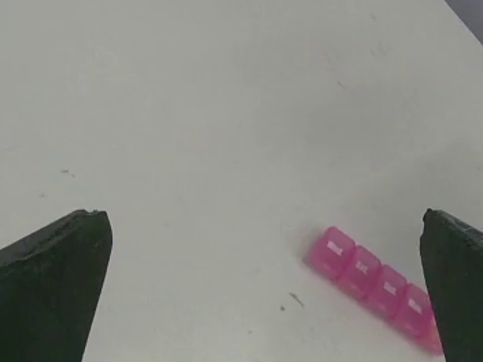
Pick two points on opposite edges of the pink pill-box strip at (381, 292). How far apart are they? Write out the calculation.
Real span ≈ 4.0 cm
Edges: (370, 308), (396, 272)
Span in the image = √((396 - 370)² + (308 - 272)²) = 44 px
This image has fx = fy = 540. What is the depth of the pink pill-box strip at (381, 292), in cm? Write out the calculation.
Depth = focal length × real span / span in the image = 540 × 4.0 / 44 = 49.1 cm
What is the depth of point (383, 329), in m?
0.464
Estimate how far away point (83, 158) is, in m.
0.446
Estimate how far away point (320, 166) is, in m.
0.536
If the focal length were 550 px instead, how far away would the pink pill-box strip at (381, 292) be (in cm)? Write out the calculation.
Depth = focal length × real span / span in the image = 550 × 4.0 / 44 = 50.0 cm
